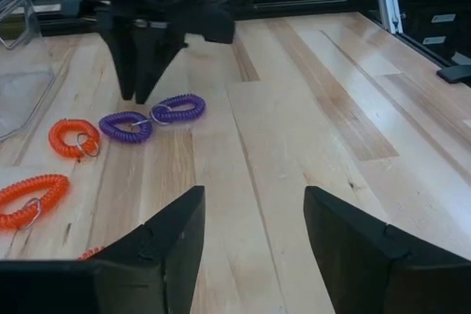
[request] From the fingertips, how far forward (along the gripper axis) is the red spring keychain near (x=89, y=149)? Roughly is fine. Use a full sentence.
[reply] Along where the gripper points, the separation between its tips and the red spring keychain near (x=89, y=149) is 0.16 meters.
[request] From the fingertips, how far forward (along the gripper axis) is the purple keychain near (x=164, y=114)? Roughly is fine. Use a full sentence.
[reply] Along where the gripper points, the separation between its tips and the purple keychain near (x=164, y=114) is 0.21 meters.
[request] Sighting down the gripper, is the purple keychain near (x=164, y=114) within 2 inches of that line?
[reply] no
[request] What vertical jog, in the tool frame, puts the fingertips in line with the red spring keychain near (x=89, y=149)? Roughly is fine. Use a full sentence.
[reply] The up/down offset of the red spring keychain near (x=89, y=149) from the tool axis, in the tool frame, is 0.04 meters down.
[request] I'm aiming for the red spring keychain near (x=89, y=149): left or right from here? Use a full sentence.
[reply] To reach the red spring keychain near (x=89, y=149), the hand has to go left.
